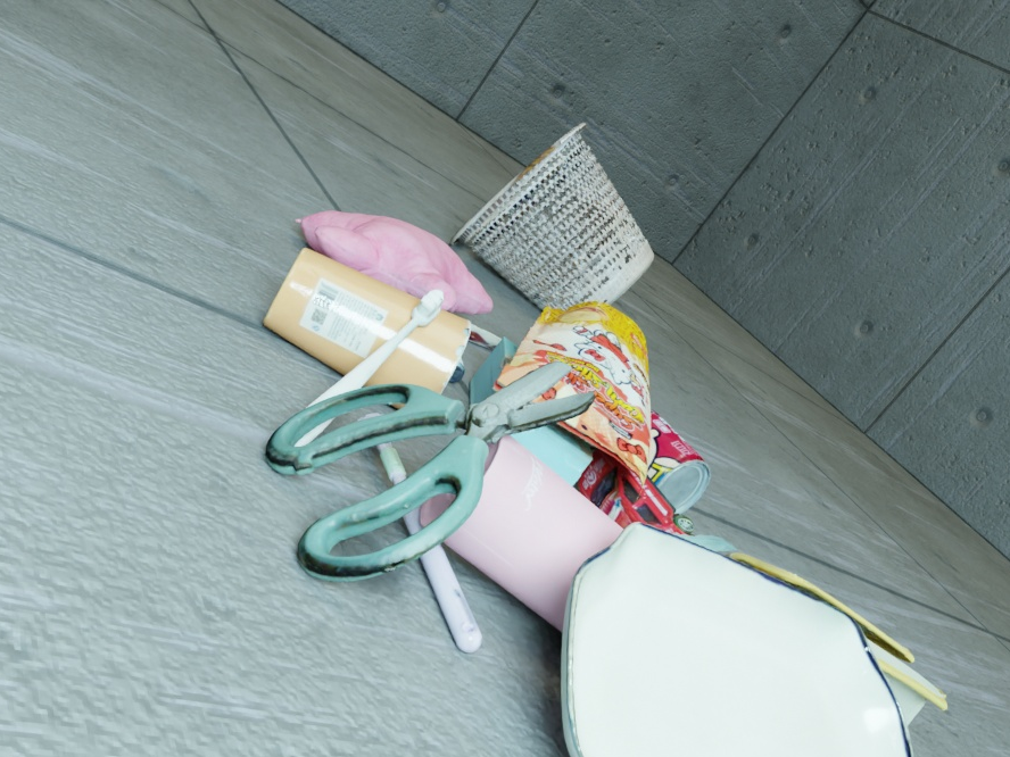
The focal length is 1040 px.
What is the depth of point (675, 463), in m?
0.875
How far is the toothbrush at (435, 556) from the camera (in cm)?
56.4
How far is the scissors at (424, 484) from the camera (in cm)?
52.4
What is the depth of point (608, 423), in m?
0.744
